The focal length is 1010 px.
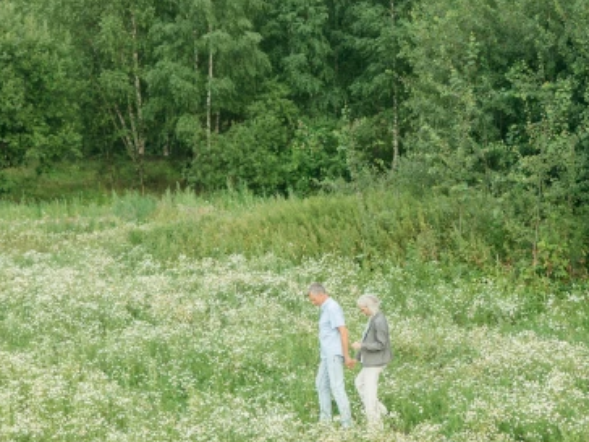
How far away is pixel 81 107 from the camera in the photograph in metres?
45.4

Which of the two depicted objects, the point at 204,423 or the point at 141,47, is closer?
the point at 204,423

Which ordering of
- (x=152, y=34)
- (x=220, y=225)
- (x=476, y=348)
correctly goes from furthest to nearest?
(x=152, y=34) → (x=220, y=225) → (x=476, y=348)

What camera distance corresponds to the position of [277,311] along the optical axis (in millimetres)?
16007

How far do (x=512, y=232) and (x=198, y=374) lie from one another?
7.02 metres

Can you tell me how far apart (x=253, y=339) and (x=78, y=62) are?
3247 centimetres

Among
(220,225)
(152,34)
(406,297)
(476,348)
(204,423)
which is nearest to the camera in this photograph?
(204,423)

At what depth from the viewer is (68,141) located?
4221 centimetres

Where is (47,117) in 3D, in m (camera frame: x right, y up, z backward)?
(-9.89, 4.20, -42.44)

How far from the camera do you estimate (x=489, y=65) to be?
20.3 metres

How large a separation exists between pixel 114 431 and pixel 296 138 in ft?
105

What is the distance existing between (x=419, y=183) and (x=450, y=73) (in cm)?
239

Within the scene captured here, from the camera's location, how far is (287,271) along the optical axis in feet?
63.7

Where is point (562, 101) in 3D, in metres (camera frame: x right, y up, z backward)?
(4.96, 2.23, -18.26)

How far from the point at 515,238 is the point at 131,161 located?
104 feet

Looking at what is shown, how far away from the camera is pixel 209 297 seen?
57.9ft

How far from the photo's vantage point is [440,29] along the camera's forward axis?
20.9 meters

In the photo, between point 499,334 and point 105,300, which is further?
point 105,300

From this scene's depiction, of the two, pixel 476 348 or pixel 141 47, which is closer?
pixel 476 348

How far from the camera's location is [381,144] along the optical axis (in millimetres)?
40830

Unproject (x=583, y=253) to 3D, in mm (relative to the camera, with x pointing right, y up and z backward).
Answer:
(5080, -575, -17324)

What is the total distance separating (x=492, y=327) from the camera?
48.2 ft

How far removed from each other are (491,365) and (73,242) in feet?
49.0
